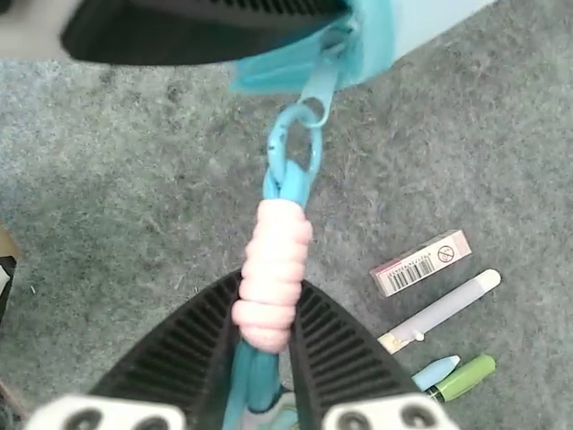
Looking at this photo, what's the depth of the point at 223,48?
Around 3.9 in.
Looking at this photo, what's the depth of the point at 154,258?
Around 9.4 in.
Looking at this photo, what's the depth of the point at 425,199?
Around 10.0 in.
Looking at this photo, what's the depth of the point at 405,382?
Around 3.3 in.
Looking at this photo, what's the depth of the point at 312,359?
Around 3.7 in.
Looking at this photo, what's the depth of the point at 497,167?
Around 10.2 in.
